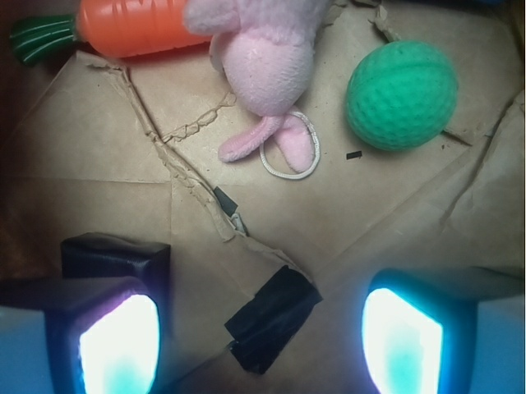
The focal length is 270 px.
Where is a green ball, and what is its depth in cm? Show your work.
Pixel: (401, 95)
Edge pixels: (346, 95), (457, 95)
Size in pixels = 457 - 346 = 111 px
Physical size ≈ 3.8 cm
Depth = focal length × physical size / size in pixels = 270 × 3.8 / 111 = 9.2 cm
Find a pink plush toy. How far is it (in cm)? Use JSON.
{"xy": [263, 58], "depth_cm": 9.0}
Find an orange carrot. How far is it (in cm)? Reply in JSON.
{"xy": [131, 29], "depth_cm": 10.2}
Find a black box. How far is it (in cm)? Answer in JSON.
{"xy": [115, 256], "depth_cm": 11.3}
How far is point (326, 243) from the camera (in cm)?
13.3
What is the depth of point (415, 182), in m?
0.127
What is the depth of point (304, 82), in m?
0.100
